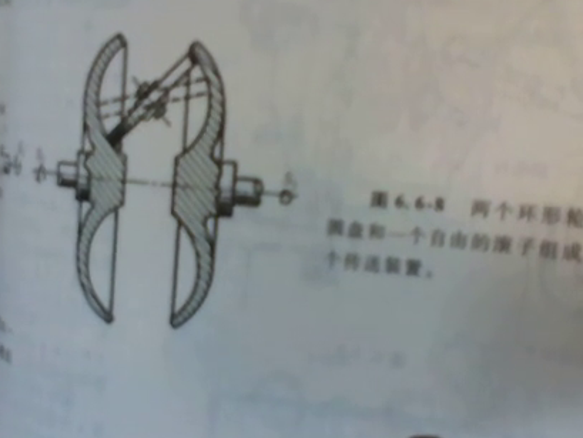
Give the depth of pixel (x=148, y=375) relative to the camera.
181 millimeters.
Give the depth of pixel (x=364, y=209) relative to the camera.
156 millimeters.
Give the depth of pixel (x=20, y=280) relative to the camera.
203 millimeters.
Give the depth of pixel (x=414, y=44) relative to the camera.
152 millimeters.
